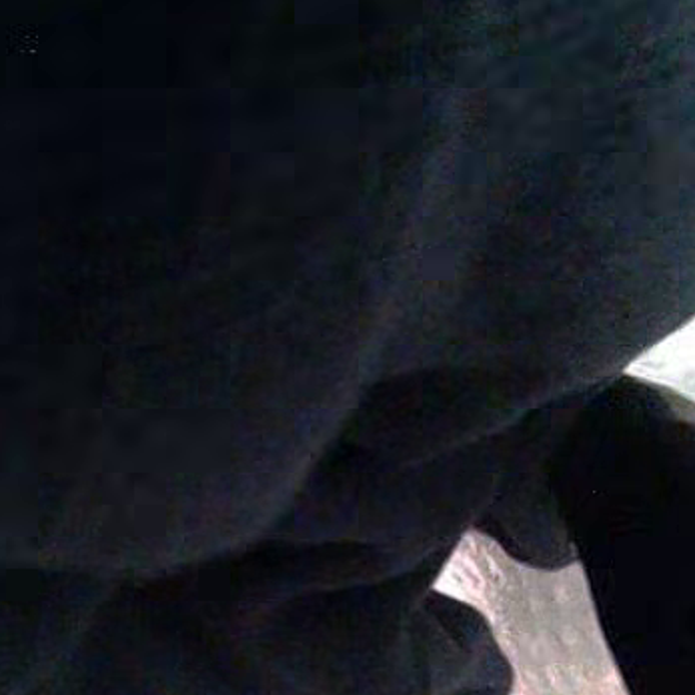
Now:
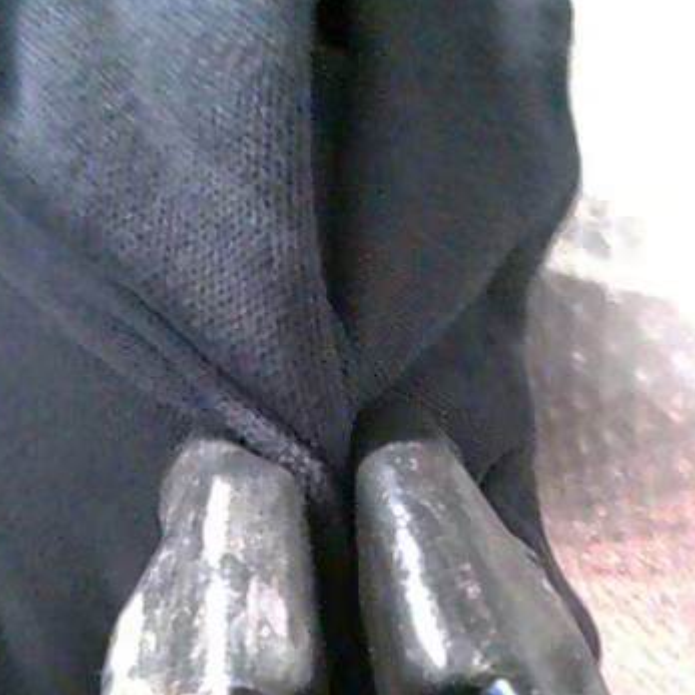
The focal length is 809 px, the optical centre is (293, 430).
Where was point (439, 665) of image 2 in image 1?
moved
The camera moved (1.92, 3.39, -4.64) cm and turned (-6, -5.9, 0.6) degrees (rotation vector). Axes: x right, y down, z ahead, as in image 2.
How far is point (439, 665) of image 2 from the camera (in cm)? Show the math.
Same point in image 1: it moved, so can't triangulate
Depth ≈ 5.9 cm
